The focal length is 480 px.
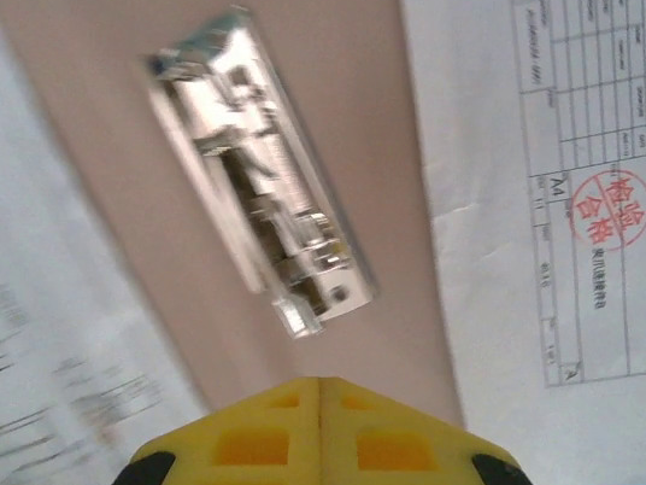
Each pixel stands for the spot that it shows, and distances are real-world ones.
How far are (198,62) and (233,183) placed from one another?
39 millimetres

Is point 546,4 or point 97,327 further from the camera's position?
point 97,327

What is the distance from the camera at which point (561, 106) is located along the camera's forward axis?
5.38 inches

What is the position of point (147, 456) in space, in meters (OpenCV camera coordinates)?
(-0.023, 0.029, 0.063)

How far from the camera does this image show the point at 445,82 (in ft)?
0.45

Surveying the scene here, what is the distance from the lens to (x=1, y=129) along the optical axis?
157 mm

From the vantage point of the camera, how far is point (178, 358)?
175 millimetres

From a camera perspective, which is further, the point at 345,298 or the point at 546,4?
the point at 345,298

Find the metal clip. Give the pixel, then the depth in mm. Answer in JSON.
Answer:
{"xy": [258, 173], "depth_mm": 152}

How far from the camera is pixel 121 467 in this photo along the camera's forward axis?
19.3 centimetres

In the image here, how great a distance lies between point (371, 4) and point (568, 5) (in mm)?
54

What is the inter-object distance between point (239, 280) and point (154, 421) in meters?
0.07

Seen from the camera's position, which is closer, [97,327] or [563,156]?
[563,156]

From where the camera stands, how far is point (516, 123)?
139mm

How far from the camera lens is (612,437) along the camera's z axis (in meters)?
0.17

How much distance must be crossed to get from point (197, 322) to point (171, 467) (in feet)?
0.37

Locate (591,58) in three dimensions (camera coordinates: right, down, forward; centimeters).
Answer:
(7.5, -5.2, 13.2)

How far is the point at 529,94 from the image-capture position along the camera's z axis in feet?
0.45
